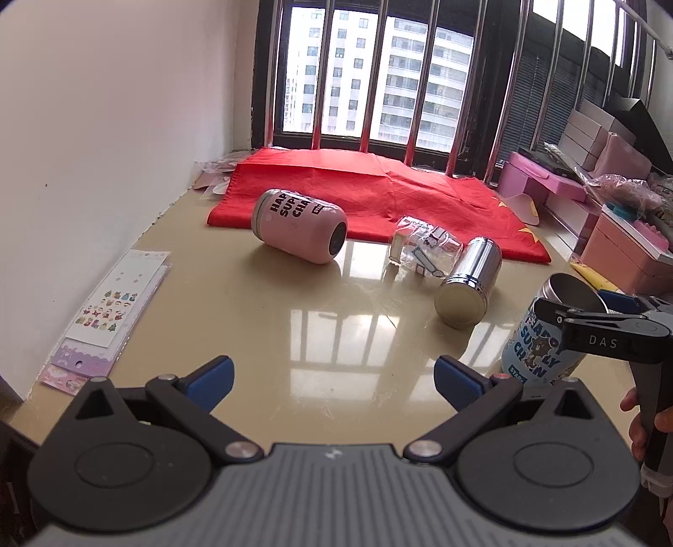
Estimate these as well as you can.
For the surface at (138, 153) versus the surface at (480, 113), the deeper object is the surface at (480, 113).
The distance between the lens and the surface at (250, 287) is 368 mm.
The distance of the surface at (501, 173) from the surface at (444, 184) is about 293 mm.
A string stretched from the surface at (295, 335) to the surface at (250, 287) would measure 93 mm.
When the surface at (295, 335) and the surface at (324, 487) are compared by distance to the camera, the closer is the surface at (324, 487).
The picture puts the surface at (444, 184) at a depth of 698 mm.
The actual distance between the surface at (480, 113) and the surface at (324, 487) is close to 1018 mm.
